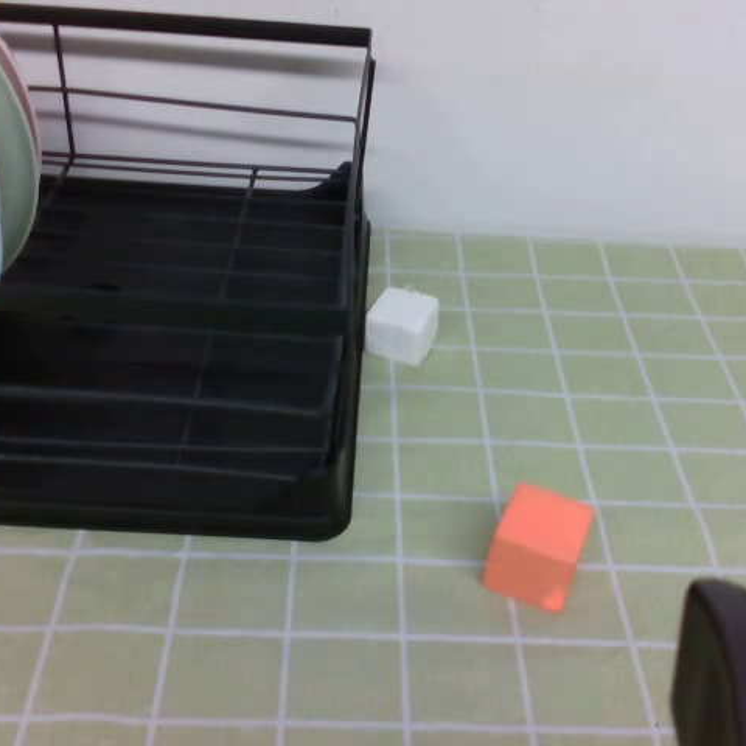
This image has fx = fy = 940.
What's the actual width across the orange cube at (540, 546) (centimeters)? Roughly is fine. I'd estimate 4 centimeters.
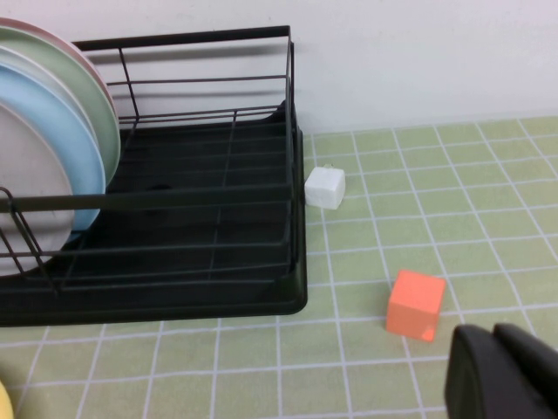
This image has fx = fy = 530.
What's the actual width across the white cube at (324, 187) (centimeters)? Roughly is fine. I'd estimate 5 centimeters.
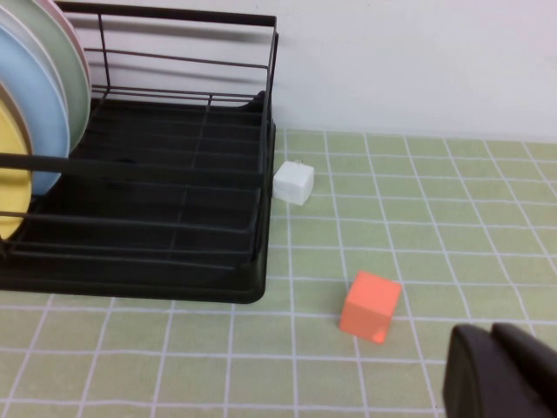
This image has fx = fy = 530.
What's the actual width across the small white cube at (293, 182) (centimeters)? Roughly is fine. I'd estimate 5 centimeters.
